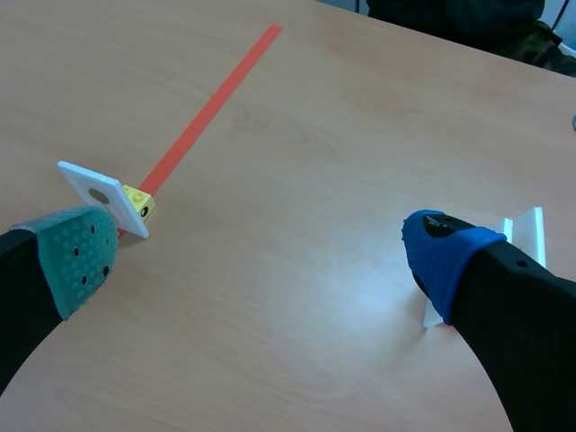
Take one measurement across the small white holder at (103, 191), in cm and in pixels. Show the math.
True size ≈ 8.4 cm
Edge pixels: (63, 161), (143, 223)
Apparent size = √((143 - 63)² + (223 - 161)²) = 101 px
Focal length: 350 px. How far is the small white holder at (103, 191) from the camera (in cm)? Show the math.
Distance from the camera = focal length × true size / apparent size = 350 × 8.4 / 101 = 29.1 cm
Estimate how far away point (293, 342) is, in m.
0.317
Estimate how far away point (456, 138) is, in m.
0.452
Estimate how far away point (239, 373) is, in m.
0.301
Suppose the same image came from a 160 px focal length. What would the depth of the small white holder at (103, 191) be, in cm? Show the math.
Distance from the camera = focal length × true size / apparent size = 160 × 8.4 / 101 = 13.3 cm
